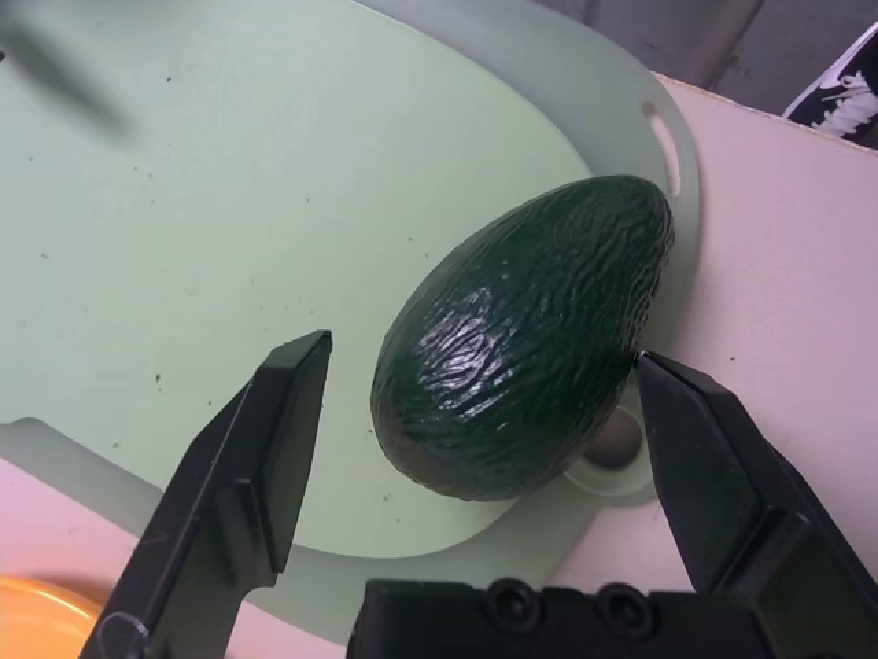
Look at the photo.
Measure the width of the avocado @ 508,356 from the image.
Probably around 51 millimetres.
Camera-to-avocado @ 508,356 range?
110 millimetres.
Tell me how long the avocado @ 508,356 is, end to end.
Around 81 millimetres long.
